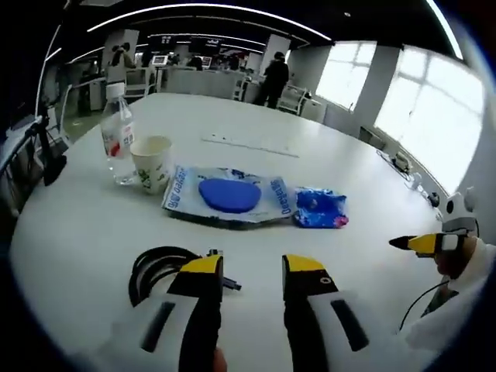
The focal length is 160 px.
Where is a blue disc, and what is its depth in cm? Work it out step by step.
Position in the image: (226, 195)
Endpoints: (199, 192), (259, 199)
Apparent size = √((259 − 199)² + (199 − 192)²) = 60 px
True size ≈ 10.2 cm
Depth = focal length × true size ÷ apparent size = 160 × 10.2 ÷ 60 = 27.2 cm
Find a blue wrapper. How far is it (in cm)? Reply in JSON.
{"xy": [321, 208], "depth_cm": 30.5}
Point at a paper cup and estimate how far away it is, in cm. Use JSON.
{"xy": [153, 149], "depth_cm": 23.3}
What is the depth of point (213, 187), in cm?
27.3
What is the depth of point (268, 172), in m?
0.376
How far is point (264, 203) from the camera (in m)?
0.284
